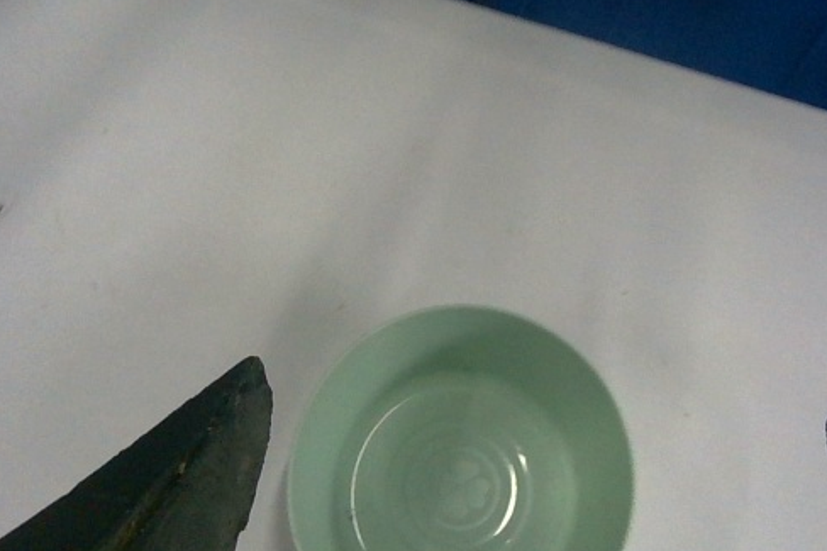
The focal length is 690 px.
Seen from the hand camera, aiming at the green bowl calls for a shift down.
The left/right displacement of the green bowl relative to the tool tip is 0.02 m to the left.
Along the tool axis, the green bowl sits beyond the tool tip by 0.11 m.
